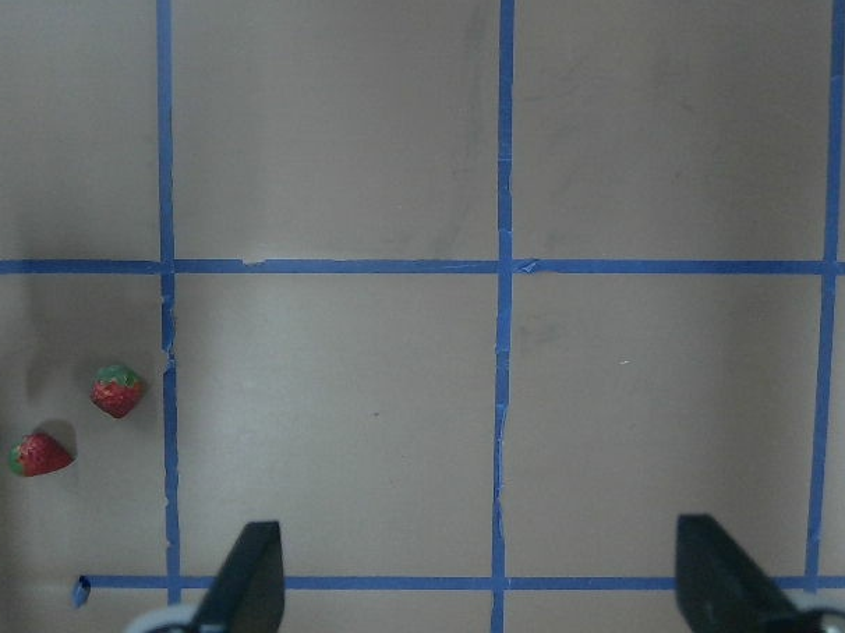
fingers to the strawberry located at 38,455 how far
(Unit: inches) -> Distance is 16.0in.
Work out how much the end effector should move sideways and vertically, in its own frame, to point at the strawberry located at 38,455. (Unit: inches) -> You'd move 11.2in left and 3.1in down.
